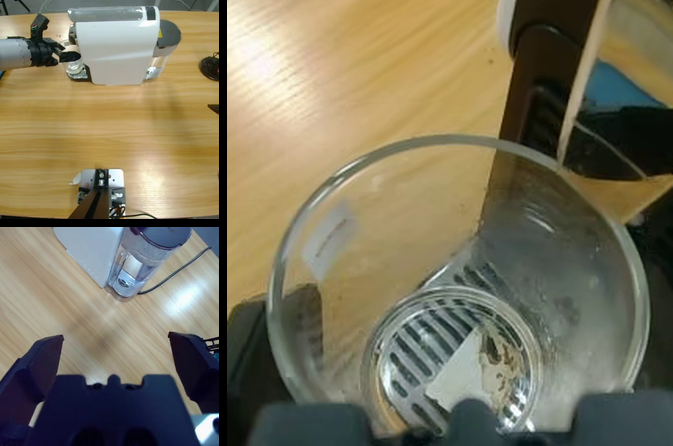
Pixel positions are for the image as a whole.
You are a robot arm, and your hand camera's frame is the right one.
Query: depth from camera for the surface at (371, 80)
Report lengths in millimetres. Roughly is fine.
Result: 267 millimeters from the camera.
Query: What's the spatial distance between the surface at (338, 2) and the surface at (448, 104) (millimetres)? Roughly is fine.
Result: Close to 94 millimeters.
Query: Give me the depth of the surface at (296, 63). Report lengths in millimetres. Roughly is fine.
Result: That's 269 millimeters.
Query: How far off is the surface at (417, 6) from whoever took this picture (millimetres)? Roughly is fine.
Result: Somewhere near 298 millimeters.
